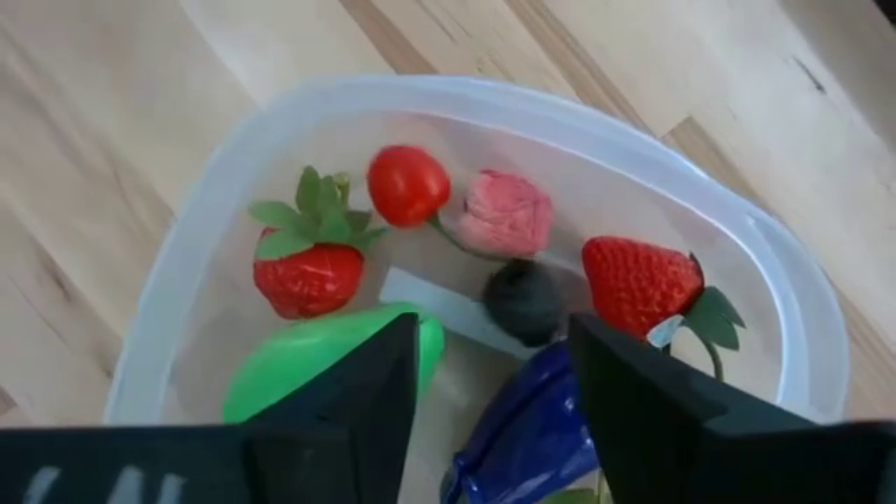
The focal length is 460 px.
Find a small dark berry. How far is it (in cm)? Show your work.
Location: (522, 303)
Edge pixels: (496, 272), (557, 332)
Size in pixels = √((557 − 496)² + (332 − 272)²) = 86 px
Real size ≈ 2.7 cm
Depth = focal length × real size / size in pixels = 460 × 2.7 / 86 = 14.4 cm
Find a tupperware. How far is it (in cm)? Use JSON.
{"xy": [758, 266], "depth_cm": 14.9}
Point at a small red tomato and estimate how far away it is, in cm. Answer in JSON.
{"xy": [408, 182], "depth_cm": 12.9}
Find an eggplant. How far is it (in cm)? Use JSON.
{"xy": [521, 419], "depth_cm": 12.7}
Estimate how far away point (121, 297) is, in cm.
15.8
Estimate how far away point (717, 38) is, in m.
0.152
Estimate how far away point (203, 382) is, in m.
0.159
